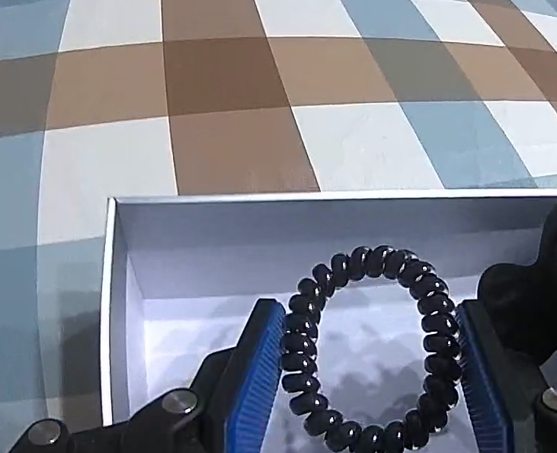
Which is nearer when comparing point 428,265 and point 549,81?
point 428,265

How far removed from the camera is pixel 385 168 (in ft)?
0.74

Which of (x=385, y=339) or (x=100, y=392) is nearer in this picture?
(x=100, y=392)

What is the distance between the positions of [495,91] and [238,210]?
23.0 centimetres

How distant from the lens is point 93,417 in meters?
0.14

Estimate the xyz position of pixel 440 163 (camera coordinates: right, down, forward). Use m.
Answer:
(0.084, -0.033, 0.233)

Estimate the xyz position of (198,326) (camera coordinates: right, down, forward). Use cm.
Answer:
(-3.0, 3.6, 16.7)

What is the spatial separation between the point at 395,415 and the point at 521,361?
0.08 meters

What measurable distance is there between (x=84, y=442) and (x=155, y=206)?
0.07 metres

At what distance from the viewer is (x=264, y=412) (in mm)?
96

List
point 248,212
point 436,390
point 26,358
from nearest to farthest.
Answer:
point 436,390, point 248,212, point 26,358

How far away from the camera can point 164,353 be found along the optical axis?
160 mm

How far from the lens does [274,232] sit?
141 millimetres

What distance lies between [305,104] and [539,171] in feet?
0.47

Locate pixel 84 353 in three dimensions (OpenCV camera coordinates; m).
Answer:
(-0.072, 0.046, 0.157)

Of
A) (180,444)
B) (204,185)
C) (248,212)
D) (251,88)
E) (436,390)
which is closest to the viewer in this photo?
(180,444)

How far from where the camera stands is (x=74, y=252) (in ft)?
0.58

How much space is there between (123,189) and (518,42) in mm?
320

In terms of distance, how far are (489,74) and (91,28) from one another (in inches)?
10.43

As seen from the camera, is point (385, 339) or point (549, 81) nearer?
point (385, 339)

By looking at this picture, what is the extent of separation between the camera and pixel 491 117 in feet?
0.86

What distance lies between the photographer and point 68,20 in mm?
254

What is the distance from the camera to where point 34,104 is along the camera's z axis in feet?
0.71
